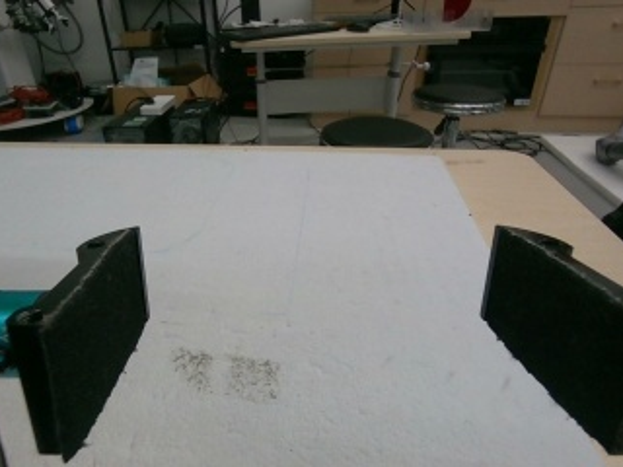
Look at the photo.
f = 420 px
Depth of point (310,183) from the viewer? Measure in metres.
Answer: 0.372 metres.
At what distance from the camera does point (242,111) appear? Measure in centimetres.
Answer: 289.6 centimetres.
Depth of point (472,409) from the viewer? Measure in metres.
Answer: 0.179 metres.
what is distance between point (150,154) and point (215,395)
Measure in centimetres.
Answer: 32.5 centimetres.
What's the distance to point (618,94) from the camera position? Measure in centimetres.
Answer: 247.1 centimetres.
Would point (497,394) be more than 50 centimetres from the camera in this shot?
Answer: No.
